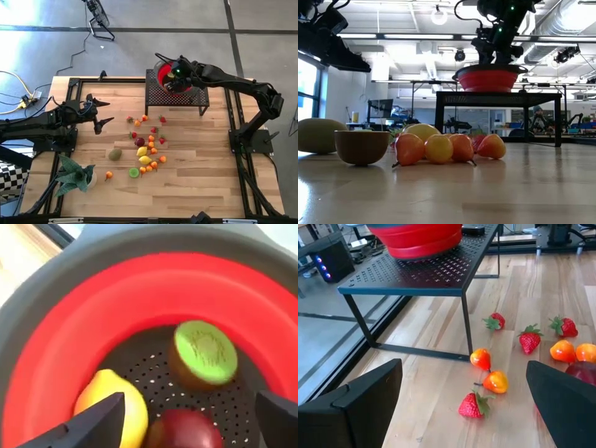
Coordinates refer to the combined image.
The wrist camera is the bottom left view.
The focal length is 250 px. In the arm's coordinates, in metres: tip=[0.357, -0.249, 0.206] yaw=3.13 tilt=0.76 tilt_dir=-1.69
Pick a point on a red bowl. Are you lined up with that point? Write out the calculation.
Red bowl: pixel (288, 335)
Going straight down, the gripper lands at: (185, 413)
Error right in the picture ≈ 0.068 m
Error up in the picture ≈ 0.051 m
Picture right, in the arm's axes = (cos(yaw), sin(yaw)) = (cos(3.13), sin(3.13)) = (-1.000, 0.012)
Picture up, in the arm's axes = (-sin(yaw), cos(yaw)) = (-0.012, -1.000)
Move = error right * picture right + error up * picture up = 0.068 * (-1.000, 0.012) + 0.051 * (-0.012, -1.000) = (-0.069, -0.050) m
New position = tip + move = (0.357, -0.249) + (-0.069, -0.050) = (0.288, -0.299) m
Length of the move = sqrt((-0.069)^2 + (-0.050)^2) = 0.085 m
Lined up (within 0.02 m)? 0.085 >= 0.02, so no
